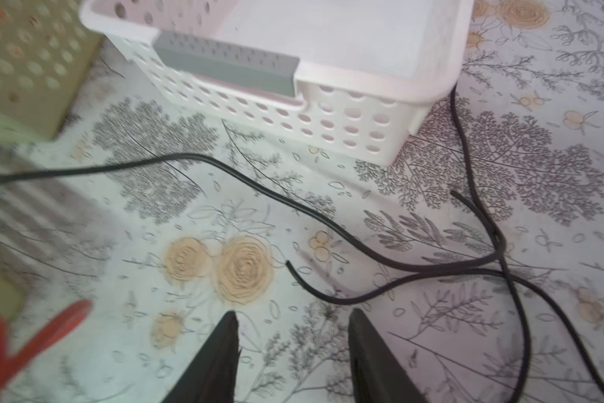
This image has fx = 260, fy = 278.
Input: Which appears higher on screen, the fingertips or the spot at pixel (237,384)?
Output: The fingertips
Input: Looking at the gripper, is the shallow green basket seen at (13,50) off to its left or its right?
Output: Left
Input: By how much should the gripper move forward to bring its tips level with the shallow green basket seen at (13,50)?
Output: 6.0 inches
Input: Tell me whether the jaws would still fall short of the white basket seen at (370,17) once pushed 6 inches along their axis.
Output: Yes
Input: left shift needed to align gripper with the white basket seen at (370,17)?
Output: No
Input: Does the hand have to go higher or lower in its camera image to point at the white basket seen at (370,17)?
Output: Up
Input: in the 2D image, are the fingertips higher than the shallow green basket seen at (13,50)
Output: No
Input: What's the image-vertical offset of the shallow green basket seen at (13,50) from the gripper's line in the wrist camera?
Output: 3.2 inches up
